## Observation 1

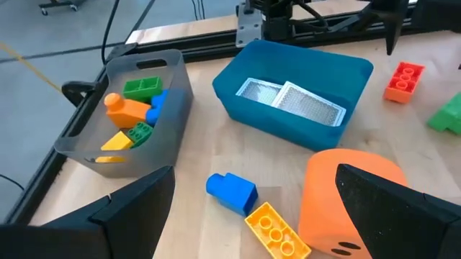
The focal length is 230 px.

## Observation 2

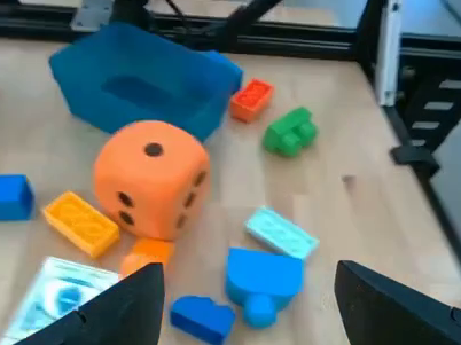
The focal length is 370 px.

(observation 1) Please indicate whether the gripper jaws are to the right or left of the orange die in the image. Left
